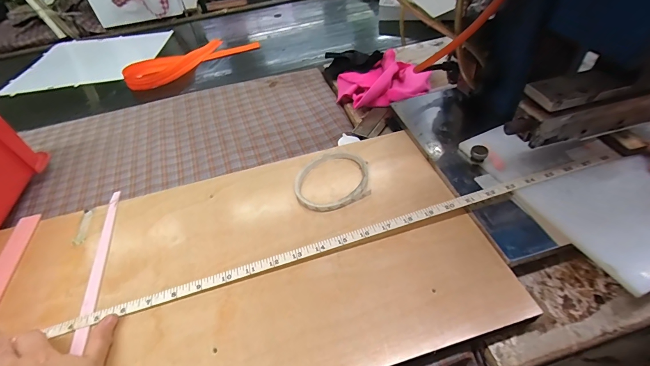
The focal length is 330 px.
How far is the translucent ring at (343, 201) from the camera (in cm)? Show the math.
Edges: (293, 183), (368, 183)
Actual size ≈ 9.7 cm
Size in pixels = 368 − 293 = 75 px
Distance from the camera = focal length × actual size ÷ size in pixels = 330 × 9.7 ÷ 75 = 42.7 cm
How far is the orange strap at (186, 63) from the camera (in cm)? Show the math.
Edges: (124, 82), (258, 42)
Actual size ≈ 35.9 cm
Size in pixels = √((258 − 124)² + (82 − 42)²) = 140 px
Distance from the camera = focal length × actual size ÷ size in pixels = 330 × 35.9 ÷ 140 = 84.6 cm
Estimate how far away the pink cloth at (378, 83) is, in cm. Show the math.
Edges: (338, 102), (430, 71)
Actual size ≈ 17.1 cm
Size in pixels = √((430 − 338)² + (102 − 71)²) = 97 px
Distance from the camera = focal length × actual size ÷ size in pixels = 330 × 17.1 ÷ 97 = 58.2 cm
